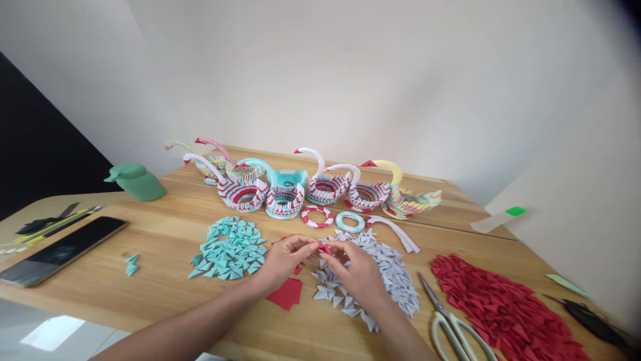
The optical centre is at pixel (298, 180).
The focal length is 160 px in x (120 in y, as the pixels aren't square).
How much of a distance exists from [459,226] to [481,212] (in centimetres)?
17.5

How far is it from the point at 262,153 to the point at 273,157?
2.50 inches

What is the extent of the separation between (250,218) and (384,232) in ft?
1.270

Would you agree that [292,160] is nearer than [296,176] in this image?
No

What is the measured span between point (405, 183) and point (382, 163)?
0.400 m

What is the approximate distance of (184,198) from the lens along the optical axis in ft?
1.641

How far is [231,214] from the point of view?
46.3 cm

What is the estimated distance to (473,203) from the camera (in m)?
0.650

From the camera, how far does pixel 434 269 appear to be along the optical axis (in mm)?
365

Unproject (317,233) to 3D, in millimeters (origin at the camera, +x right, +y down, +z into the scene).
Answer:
(50, 190, 423)

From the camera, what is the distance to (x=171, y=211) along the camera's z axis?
17.54 inches

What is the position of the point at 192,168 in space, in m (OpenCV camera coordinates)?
(-0.444, -0.062, 0.655)

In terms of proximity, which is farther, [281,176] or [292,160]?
[292,160]

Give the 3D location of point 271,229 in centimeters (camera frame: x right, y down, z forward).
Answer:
(-7.6, 17.5, 42.0)

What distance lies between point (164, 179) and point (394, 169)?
0.778 meters

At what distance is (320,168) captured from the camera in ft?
1.456

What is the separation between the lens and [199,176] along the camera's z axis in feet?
1.952

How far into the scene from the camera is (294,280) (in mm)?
321

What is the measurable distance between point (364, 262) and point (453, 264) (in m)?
0.321

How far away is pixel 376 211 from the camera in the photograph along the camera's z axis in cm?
52.7
